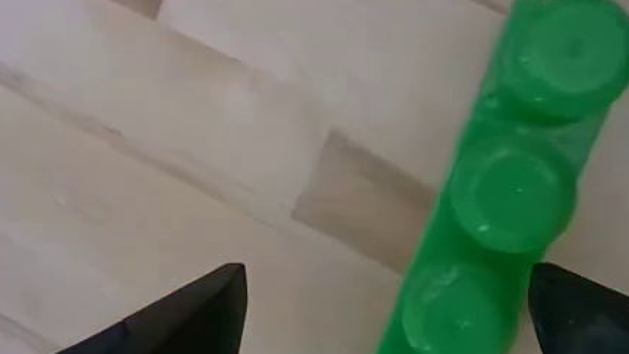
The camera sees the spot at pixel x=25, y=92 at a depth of 17.7 cm.
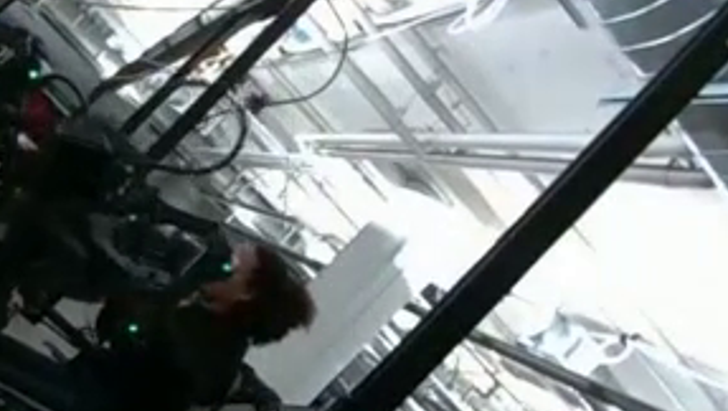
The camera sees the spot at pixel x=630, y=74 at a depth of 337.4 cm.
